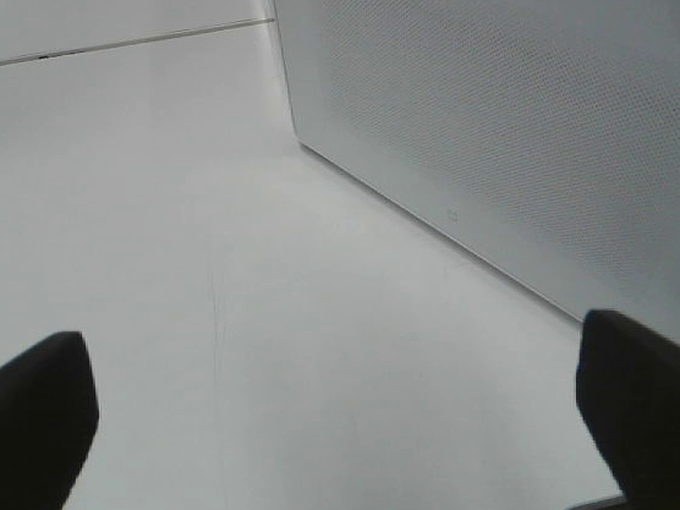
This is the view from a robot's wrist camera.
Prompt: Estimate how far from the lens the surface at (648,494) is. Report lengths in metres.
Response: 0.103 m

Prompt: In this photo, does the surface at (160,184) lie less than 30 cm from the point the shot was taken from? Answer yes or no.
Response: no

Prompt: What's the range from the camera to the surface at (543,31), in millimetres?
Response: 278 mm

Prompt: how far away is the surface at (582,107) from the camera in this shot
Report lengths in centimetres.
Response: 28.9 cm

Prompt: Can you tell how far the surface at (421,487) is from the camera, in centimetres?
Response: 35.9 cm

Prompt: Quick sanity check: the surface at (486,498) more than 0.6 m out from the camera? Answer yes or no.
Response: no

